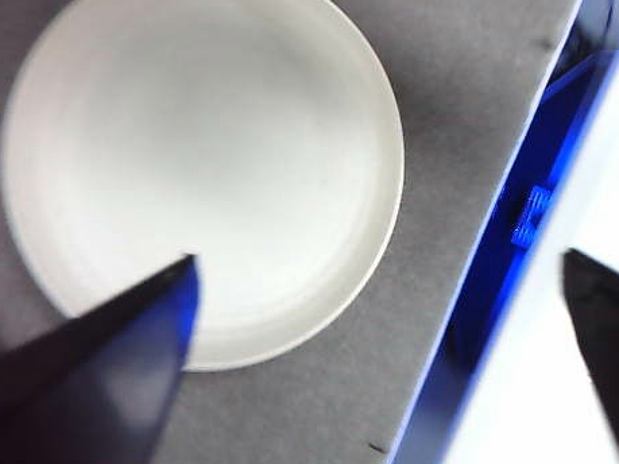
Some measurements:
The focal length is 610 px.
[request] Within 5 cm, is the end effector aimed at the plate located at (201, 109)? (Y/N)
[reply] N
